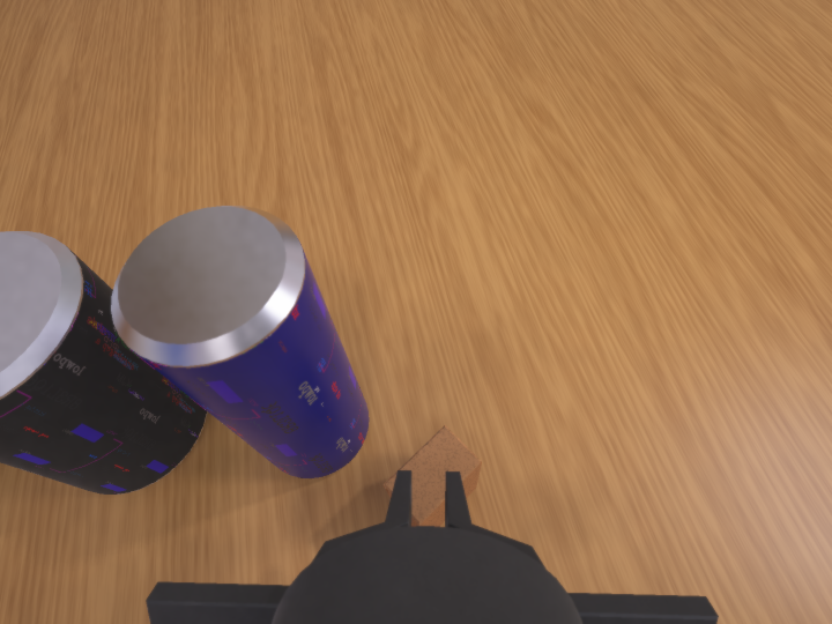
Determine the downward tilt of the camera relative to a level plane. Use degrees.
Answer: 59 degrees
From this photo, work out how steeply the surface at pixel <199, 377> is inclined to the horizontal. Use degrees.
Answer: 90 degrees
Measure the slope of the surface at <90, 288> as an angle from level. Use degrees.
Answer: 90 degrees
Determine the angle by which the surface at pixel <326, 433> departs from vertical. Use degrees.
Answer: 0 degrees
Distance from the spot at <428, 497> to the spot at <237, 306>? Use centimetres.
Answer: 10.0 cm
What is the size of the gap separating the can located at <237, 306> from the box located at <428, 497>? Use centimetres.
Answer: 2.9 cm
